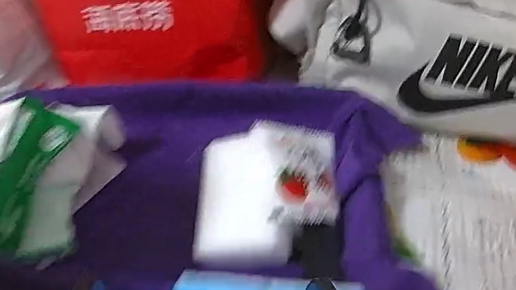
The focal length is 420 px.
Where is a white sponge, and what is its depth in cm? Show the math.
Pixel: (237, 199)
Edges: (241, 267), (253, 136)
Apparent span = √((253 − 241)² + (267 − 136)²) = 132 px
Physical span ≈ 8.0 cm
Distance = focal length × physical span / apparent span = 420 × 8.0 / 132 = 25.5 cm
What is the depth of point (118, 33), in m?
0.39
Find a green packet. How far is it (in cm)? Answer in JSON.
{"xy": [13, 179], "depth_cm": 28.6}
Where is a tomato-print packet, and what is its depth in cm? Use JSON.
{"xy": [301, 184], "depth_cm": 24.2}
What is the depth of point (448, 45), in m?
0.27
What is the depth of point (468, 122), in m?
0.30
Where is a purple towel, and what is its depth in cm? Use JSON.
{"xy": [169, 159], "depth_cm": 34.4}
